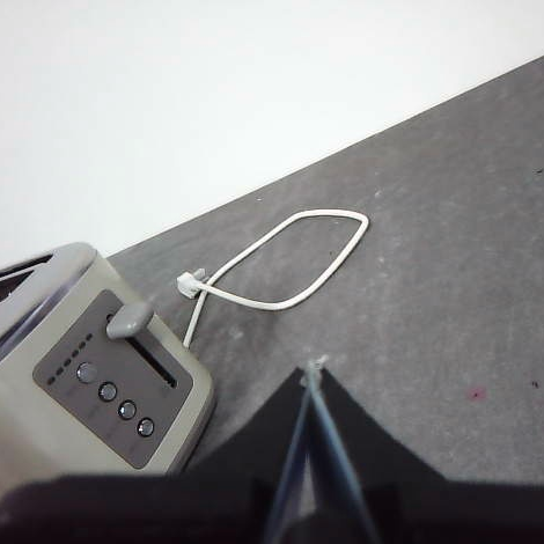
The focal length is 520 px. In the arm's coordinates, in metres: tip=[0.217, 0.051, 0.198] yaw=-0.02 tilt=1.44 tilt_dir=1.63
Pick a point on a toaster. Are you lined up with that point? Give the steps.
Toaster: pixel (9, 395)
Going straight down, the gripper lands: below the picture
Offset right in the picture: about -0.224 m
Offset up in the picture: about 0.133 m
Picture right, in the arm's axes = (cos(yaw), sin(yaw)) = (cos(-0.02), sin(-0.02)) = (1.000, -0.020)
Picture up, in the arm's axes = (-sin(yaw), cos(yaw)) = (0.020, 1.000)
Move = offset right * picture right + offset up * picture up = -0.224 * (1.000, -0.020) + 0.133 * (0.020, 1.000) = (-0.221, 0.137) m
New position = tip + move = (0.217, 0.051) + (-0.221, 0.137) = (-0.004, 0.188) m
Length of the move = sqrt((-0.221)^2 + 0.137^2) = 0.260 m
Lined up (within 0.02 m)? 0.260 >= 0.02, so no
